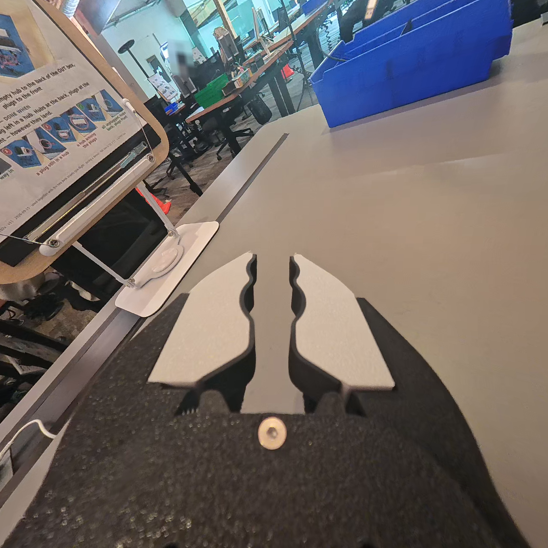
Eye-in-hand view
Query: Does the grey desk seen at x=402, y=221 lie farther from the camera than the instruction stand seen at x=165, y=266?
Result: no
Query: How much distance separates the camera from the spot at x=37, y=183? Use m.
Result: 0.29
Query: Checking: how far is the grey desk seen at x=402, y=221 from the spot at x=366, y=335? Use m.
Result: 0.23
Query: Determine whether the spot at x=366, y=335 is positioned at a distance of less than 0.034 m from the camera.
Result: no
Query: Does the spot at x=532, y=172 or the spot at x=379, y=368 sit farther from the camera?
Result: spot at x=532, y=172
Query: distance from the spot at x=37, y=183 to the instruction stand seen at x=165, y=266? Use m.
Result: 0.20
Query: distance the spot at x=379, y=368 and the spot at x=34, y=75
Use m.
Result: 0.49
